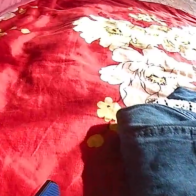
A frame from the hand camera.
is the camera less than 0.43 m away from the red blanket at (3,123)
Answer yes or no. Yes.
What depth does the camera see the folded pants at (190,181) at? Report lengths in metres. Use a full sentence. The estimated depth of the folded pants at (190,181) from the camera is 0.120 m.
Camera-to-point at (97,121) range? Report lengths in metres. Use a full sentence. The image puts the point at (97,121) at a depth of 0.202 m.
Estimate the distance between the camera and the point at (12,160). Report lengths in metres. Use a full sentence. From where the picture was taken, the point at (12,160) is about 0.158 m away.
